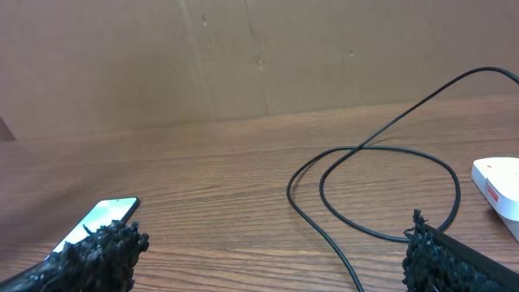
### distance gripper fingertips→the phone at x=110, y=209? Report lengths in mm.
428 millimetres

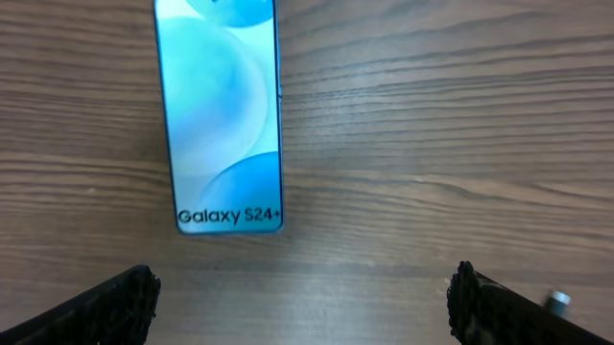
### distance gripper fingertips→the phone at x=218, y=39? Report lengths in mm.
162 millimetres

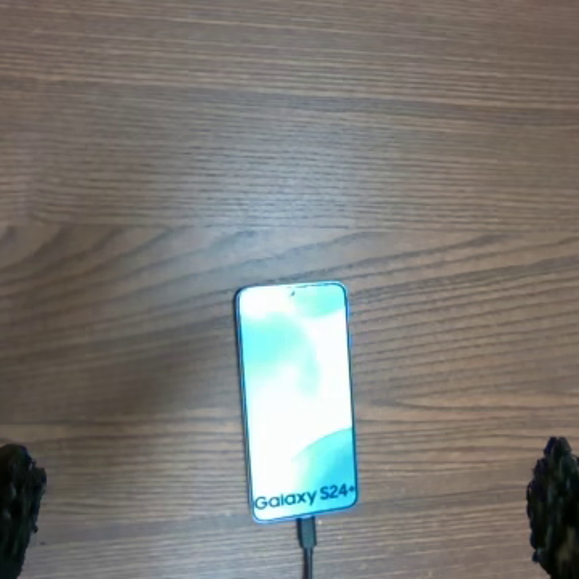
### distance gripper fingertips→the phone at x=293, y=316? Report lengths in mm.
253 millimetres

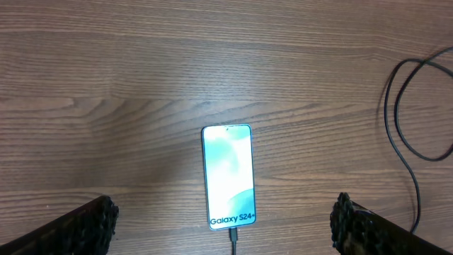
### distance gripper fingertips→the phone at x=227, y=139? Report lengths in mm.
253 millimetres

